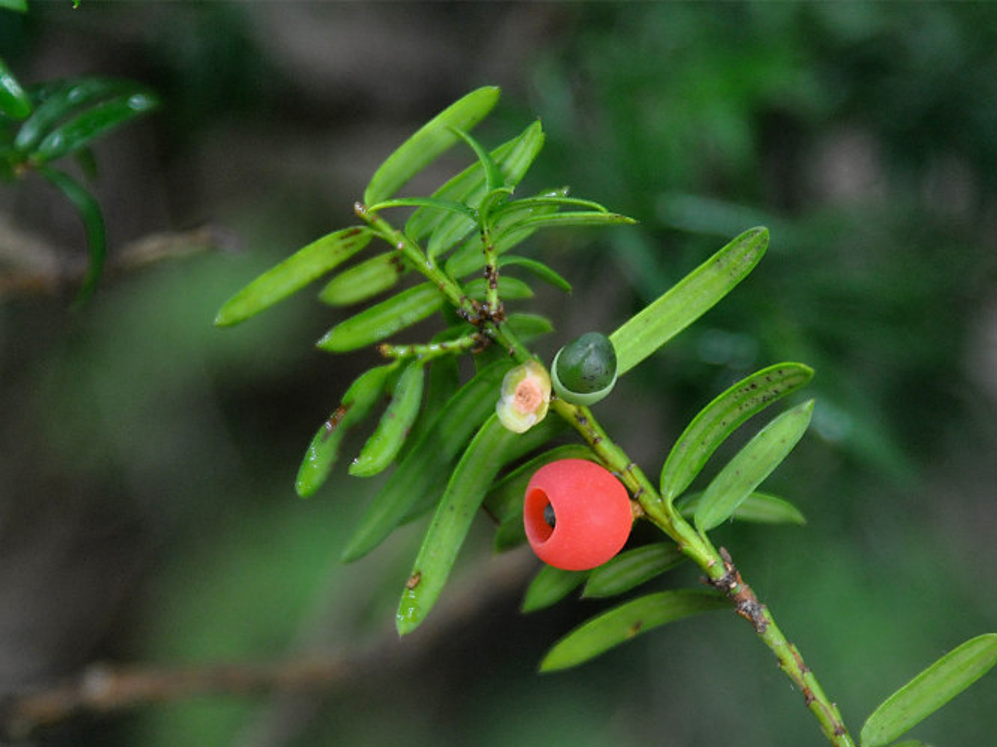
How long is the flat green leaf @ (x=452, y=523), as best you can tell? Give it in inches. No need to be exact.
1 in
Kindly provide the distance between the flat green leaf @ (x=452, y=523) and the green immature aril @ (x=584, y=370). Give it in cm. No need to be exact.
2 cm
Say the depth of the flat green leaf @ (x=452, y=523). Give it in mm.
127 mm
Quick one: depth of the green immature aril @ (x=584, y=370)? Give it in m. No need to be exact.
0.12 m
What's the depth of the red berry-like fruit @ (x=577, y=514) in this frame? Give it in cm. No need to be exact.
12 cm
